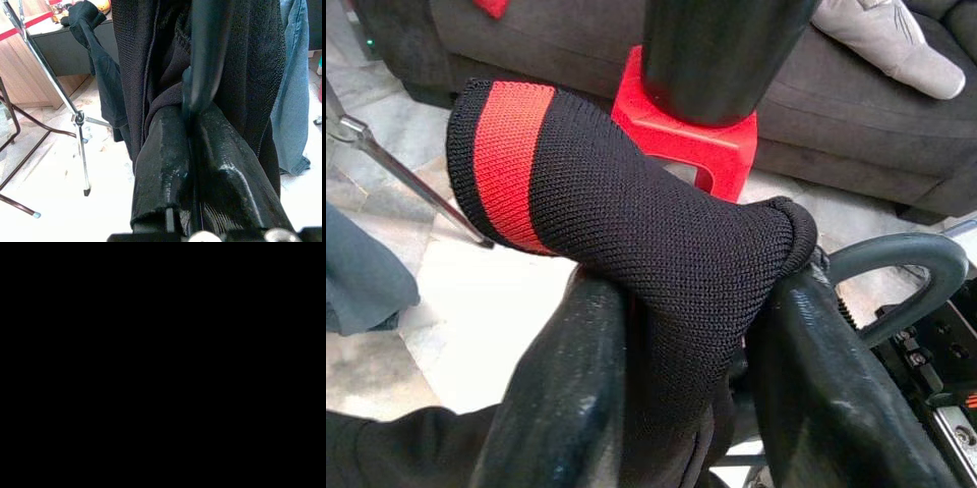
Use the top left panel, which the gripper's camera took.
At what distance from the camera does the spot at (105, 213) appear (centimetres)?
83.4 centimetres

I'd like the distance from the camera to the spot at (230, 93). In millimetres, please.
89 millimetres

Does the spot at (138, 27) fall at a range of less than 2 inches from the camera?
Nope

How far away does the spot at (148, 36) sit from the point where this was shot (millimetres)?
86 millimetres

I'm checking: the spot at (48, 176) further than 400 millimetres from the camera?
Yep

